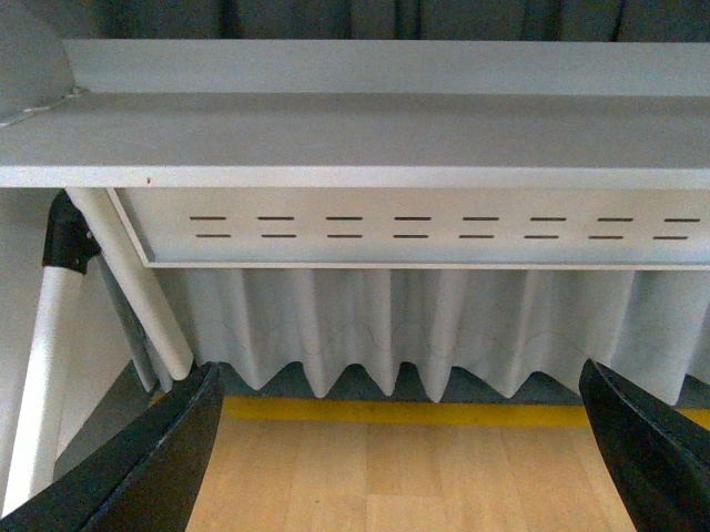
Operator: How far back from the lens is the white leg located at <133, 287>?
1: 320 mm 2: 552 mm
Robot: 2: 552 mm
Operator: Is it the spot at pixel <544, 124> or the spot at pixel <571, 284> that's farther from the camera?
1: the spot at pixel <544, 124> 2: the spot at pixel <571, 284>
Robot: 2: the spot at pixel <571, 284>
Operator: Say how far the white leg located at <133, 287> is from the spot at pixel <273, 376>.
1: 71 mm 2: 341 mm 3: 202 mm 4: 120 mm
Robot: 2: 341 mm
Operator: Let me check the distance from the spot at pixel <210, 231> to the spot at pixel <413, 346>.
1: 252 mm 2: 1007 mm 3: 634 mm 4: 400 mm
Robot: 4: 400 mm
